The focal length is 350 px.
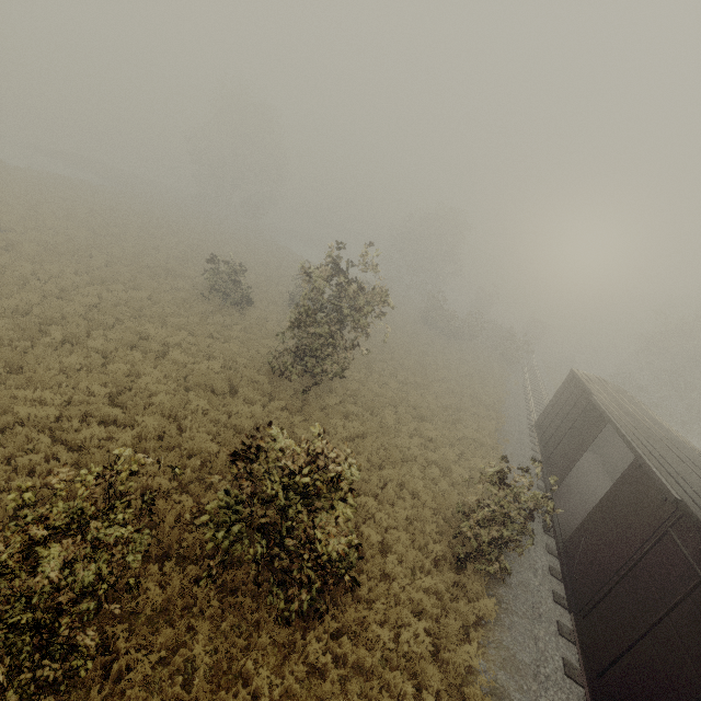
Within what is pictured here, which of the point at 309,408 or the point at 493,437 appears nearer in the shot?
the point at 309,408

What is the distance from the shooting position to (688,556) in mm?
6113

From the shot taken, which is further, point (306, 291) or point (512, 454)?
point (512, 454)

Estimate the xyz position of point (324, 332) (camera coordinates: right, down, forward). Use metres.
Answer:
(-0.98, -0.69, 13.41)

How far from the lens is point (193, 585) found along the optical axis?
281 inches

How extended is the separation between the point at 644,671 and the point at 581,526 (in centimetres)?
432

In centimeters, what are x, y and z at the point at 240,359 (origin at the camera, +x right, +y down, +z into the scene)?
(-495, 42, 1575)

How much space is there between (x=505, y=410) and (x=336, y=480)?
69.2 ft

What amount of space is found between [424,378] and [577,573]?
1577cm

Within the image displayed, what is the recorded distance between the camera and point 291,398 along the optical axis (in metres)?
15.1

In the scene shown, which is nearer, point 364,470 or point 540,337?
point 364,470

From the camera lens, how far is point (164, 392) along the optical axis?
39.6 feet

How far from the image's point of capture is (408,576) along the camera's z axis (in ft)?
30.1

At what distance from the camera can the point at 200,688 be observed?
563 cm

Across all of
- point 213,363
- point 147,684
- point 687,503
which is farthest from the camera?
point 213,363

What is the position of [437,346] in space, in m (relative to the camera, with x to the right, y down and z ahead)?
(8.23, -0.36, 33.12)

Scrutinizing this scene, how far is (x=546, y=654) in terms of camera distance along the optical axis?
8.27m

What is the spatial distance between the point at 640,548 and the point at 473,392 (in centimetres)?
1813

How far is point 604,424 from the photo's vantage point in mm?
11758

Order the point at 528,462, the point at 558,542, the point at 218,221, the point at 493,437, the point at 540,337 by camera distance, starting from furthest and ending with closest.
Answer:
the point at 540,337 > the point at 218,221 > the point at 493,437 > the point at 528,462 > the point at 558,542
